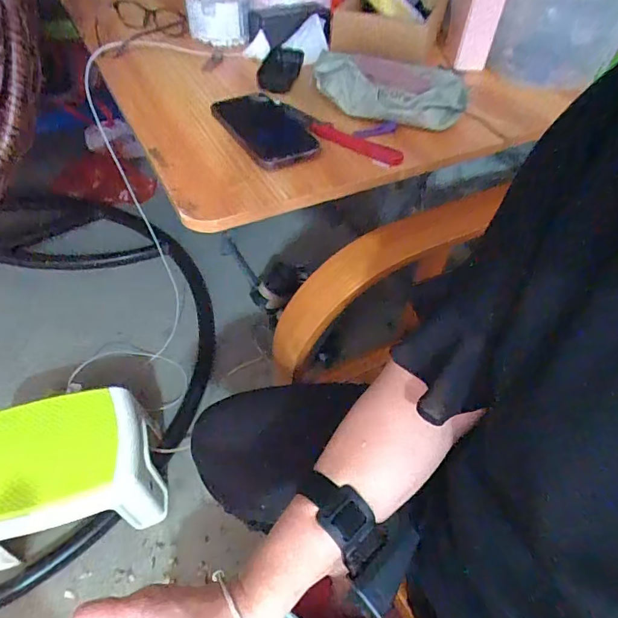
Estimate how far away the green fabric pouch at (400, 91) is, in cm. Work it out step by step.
Opposite edges: (313, 79), (467, 103)
Physical size ≈ 21.0 cm
Apparent size = √((467 - 313)² + (103 - 79)²) = 156 px
Focal length ≈ 450 px
Depth = focal length · physical size / apparent size = 450 · 21.0 / 156 = 60.6 cm
